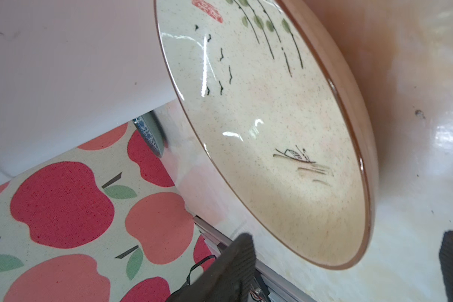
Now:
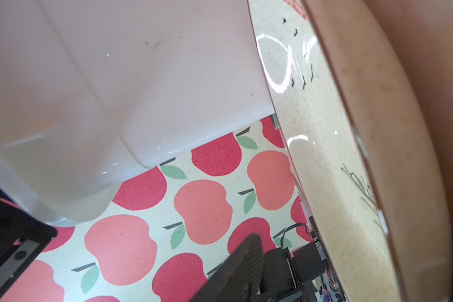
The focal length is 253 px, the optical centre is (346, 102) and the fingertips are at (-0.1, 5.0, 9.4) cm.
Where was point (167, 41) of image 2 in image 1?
[29, 33]
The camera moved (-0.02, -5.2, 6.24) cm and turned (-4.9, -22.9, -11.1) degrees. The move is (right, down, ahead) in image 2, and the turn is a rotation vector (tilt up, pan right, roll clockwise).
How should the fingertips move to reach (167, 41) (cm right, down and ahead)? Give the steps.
Match in image 1: (29, 33)
Lens distortion: small
With the camera's turn undone = (29, 33) rotated by (4.9, 22.9, 11.1) degrees = (217, -4)
Disparity in x = 217 - 167 = 50 px
Pixels from centre = 217 - 346 = -129 px
Depth = (focal length * move right - pixels from centre * move ahead) / disparity = (253 * (-0.02) - (-129) * 6.24) / 50 = (-5.06 - (-804.96)) / 50 = 799.9 / 50 = 16.0 cm
Right of the camera: about -11.4 cm
Down from the camera: about -3.6 cm
Offset = (right, down, depth) - fingertips = (-11.4, -3.6, 16.0) - (-0.1, 5.0, 9.4) = (-11.3, -8.6, 6.6) cm
Between the fingers? no
